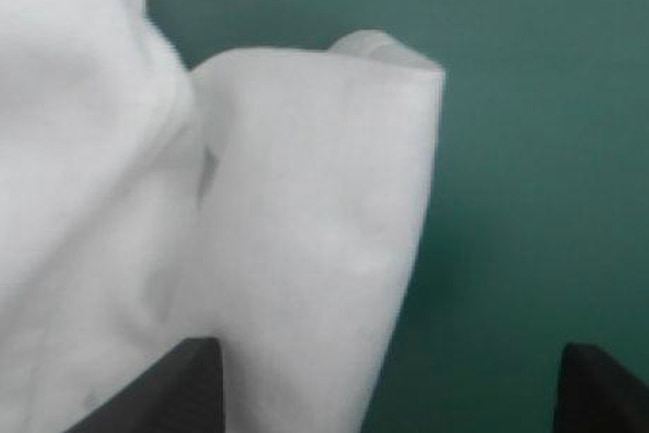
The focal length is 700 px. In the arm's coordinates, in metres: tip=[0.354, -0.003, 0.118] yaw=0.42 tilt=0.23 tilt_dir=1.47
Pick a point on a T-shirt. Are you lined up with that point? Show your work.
T-shirt: at (300, 254)
Going straight down, the gripper lands at: (385, 373)
Error right in the picture ~ -0.016 m
Error up in the picture ~ 0.021 m
Picture right, in the arm's axes = (cos(yaw), sin(yaw)) = (cos(0.42), sin(0.42)) = (0.913, 0.408)
Picture up, in the arm's axes = (-sin(yaw), cos(yaw)) = (-0.408, 0.913)
Move = error right * picture right + error up * picture up = -0.016 * (0.913, 0.408) + 0.021 * (-0.408, 0.913) = (-0.023, 0.013) m
Goal = tip + move = (0.354, -0.003) + (-0.023, 0.013) = (0.331, 0.010) m
Length of the move = sqrt((-0.023)**2 + 0.013**2) = 0.026 m
Lined up (within 0.02 m)? 0.026 >= 0.02, so no
